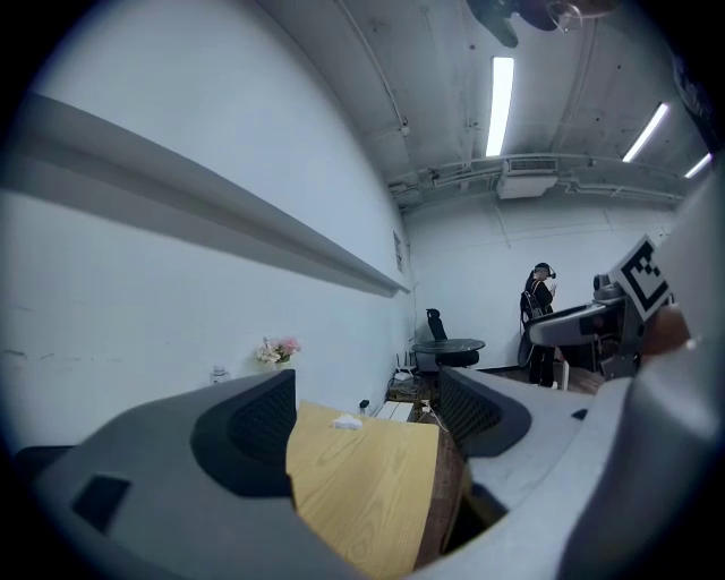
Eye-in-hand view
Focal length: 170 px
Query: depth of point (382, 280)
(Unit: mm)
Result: around 1855 mm
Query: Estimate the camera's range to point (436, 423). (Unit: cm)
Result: around 131.1 cm
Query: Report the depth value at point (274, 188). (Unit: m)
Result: around 0.528 m
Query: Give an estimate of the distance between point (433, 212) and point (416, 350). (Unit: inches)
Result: around 102.5 in
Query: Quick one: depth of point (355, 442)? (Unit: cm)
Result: around 38.3 cm
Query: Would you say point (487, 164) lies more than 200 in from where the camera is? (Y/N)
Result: N
